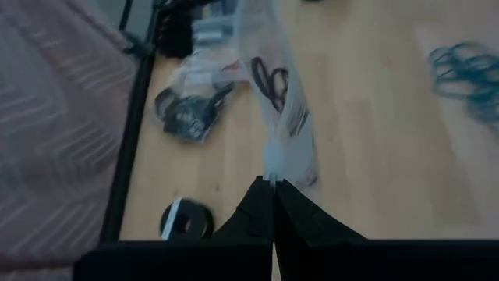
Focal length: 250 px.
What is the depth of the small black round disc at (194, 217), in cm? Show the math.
Real span ≈ 7.0 cm
Edges: (161, 219), (213, 217)
Span in the image = √((213 - 161)² + (219 - 217)²) = 52 px
Distance = focal length × real span / span in the image = 250 × 7.0 / 52 = 33.7 cm
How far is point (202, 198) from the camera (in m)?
0.372
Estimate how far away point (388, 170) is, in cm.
31.4
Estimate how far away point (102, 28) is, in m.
1.181
